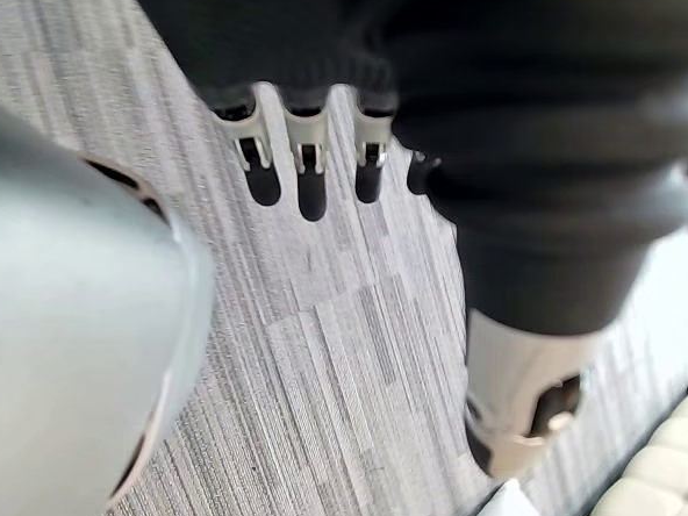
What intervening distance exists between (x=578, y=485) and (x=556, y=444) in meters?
0.19

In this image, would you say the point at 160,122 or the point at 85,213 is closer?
the point at 85,213

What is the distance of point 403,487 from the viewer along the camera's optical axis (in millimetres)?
731

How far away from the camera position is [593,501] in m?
0.99

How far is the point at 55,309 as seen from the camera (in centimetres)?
12.4

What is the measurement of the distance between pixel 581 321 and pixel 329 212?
2.044 feet

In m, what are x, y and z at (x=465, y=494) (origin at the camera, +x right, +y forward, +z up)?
(0.288, 0.818, -0.561)

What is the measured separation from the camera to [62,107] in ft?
1.55

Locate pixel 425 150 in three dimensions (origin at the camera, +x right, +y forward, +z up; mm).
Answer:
(15, 66, 20)

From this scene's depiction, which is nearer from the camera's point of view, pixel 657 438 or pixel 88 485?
pixel 88 485

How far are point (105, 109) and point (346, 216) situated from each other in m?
0.40

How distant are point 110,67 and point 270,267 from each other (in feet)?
1.16

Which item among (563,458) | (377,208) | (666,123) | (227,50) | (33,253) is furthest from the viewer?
(563,458)

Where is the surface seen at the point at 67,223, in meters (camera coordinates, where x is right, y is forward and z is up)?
(-0.098, 0.128, 0.012)

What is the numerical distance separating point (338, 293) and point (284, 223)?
0.17 metres

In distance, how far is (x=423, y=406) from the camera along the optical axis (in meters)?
0.77

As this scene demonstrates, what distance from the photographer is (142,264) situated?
0.15 metres

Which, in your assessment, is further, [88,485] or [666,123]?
[88,485]

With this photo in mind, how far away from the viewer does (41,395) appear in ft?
0.40

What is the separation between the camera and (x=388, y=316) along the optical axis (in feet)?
2.40

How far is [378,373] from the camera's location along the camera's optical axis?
71.3 cm

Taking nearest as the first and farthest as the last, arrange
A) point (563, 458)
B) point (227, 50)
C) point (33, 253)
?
point (227, 50) < point (33, 253) < point (563, 458)

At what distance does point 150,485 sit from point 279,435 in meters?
0.20
